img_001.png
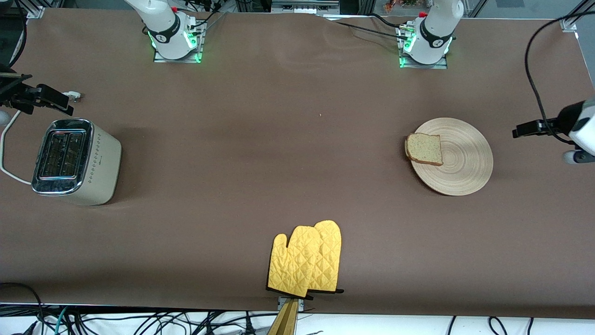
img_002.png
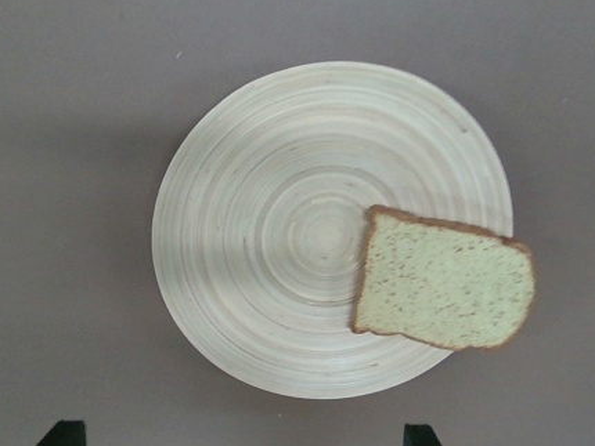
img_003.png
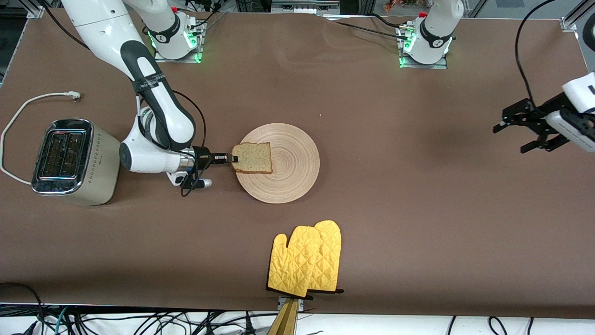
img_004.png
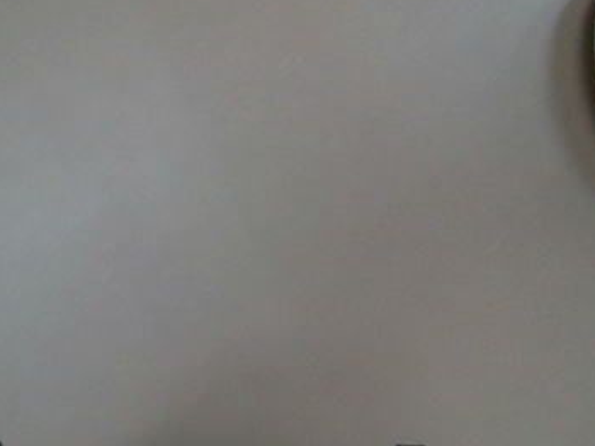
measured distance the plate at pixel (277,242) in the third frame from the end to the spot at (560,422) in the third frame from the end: 0.368 meters.
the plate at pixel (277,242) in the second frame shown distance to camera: 0.469 meters.
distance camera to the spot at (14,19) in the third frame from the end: 0.407 meters.
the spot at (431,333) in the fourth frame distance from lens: 0.544 meters.
